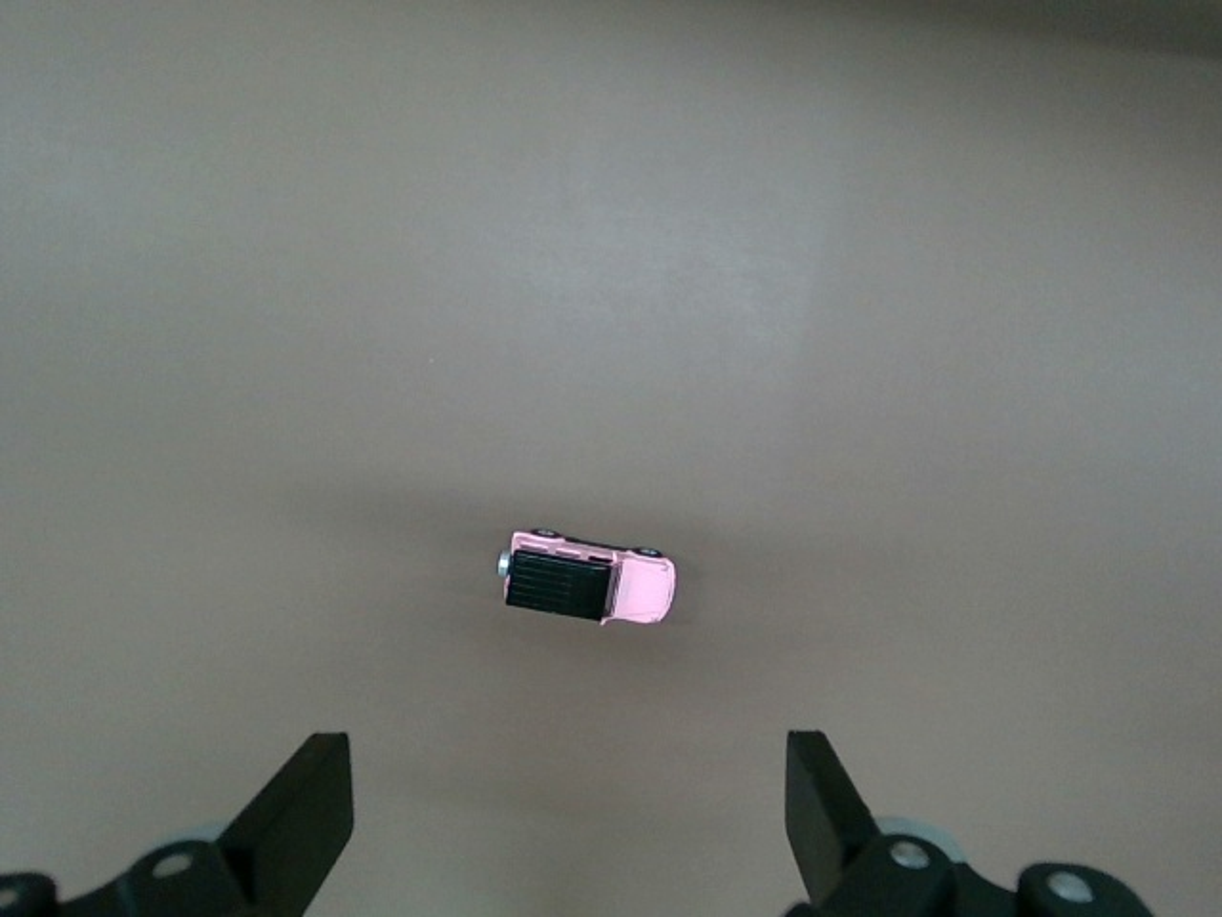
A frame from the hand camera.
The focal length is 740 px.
**How wide is the pink jeep toy at <558, 574> from the gripper's point of view?**
5 cm

**Whats the length of the pink jeep toy at <558, 574>**
13 cm

